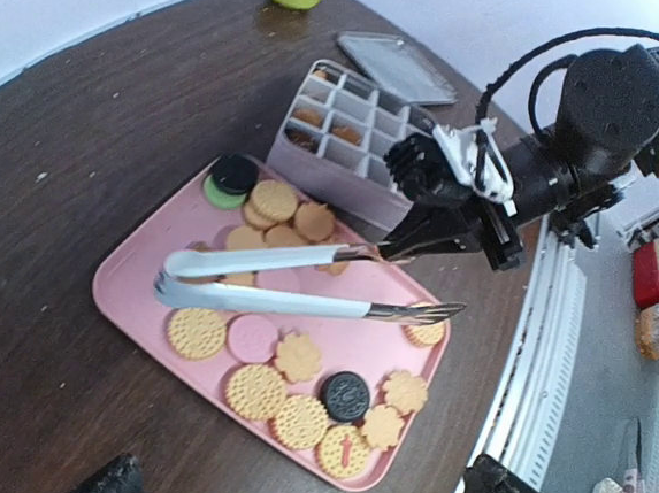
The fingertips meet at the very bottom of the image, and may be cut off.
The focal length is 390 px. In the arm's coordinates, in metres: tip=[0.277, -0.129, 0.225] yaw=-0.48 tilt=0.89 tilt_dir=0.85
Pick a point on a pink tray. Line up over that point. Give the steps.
Pink tray: pixel (366, 347)
Spot straight below the gripper: (224, 457)
Gap right in the picture ≈ 0.128 m
Gap up in the picture ≈ 0.104 m
Picture right, in the arm's axes = (cos(yaw), sin(yaw)) = (cos(-0.48), sin(-0.48)) = (0.887, -0.462)
Picture up, in the arm's axes = (-sin(yaw), cos(yaw)) = (0.462, 0.887)
Move = gap right * picture right + gap up * picture up = 0.128 * (0.887, -0.462) + 0.104 * (0.462, 0.887) = (0.162, 0.033) m
Target = tip + move = (0.277, -0.129) + (0.162, 0.033) = (0.439, -0.096) m
Distance to move = sqrt(0.162^2 + 0.033^2) = 0.165 m
Lined up before moving (within 0.02 m)? 0.165 >= 0.02, so no
